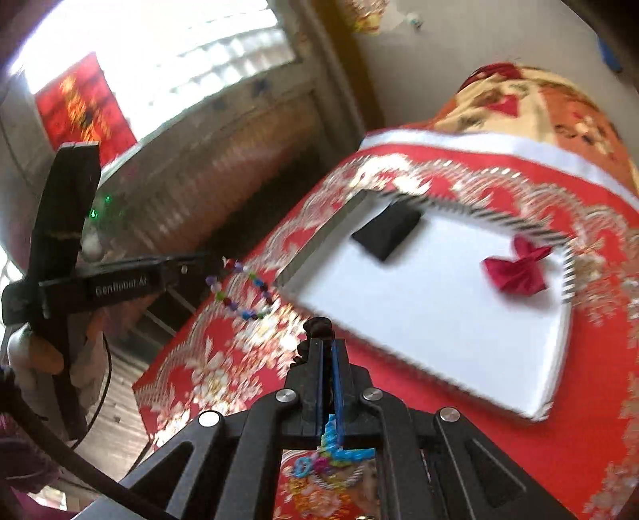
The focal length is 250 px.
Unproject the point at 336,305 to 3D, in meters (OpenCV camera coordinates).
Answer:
(0.018, 0.026, 0.297)

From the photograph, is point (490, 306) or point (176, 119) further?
point (176, 119)

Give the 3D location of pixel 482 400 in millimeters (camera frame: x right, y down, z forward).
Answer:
(126, 91, 147)

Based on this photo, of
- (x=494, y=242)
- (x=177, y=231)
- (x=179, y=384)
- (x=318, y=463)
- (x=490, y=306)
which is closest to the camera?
(x=318, y=463)

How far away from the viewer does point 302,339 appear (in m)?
0.29

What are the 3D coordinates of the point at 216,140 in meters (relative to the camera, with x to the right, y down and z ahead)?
(-0.223, -0.305, 0.424)

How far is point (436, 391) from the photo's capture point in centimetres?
19.3

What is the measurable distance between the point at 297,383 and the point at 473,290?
0.23 metres

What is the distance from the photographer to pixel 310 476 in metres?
0.17

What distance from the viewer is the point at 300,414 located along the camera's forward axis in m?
0.07

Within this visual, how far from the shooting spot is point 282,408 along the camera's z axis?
0.07m

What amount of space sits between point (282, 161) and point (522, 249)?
1.834 feet

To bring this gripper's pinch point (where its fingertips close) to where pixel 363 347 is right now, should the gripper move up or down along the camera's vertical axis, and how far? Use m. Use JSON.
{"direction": "down", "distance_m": 0.030}

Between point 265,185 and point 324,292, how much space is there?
1.253 ft

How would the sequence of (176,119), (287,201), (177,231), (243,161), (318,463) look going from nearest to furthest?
1. (318,463)
2. (176,119)
3. (177,231)
4. (243,161)
5. (287,201)

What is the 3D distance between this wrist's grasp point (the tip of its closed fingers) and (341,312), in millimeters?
161

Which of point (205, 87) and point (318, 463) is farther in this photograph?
point (205, 87)

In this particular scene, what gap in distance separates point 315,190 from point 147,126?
1.262 ft

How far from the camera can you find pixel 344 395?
78 mm

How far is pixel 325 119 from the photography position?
609 millimetres

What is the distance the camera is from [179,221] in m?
0.44

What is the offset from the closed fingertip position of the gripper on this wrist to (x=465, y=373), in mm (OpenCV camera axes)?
(133, 47, 62)

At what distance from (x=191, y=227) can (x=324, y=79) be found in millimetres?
562

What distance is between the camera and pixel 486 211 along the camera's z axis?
259mm

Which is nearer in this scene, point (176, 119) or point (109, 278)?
point (109, 278)

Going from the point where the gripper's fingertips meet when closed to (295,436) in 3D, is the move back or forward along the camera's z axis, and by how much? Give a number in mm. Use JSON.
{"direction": "back", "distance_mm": 64}

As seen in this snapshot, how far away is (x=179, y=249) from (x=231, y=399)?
347mm
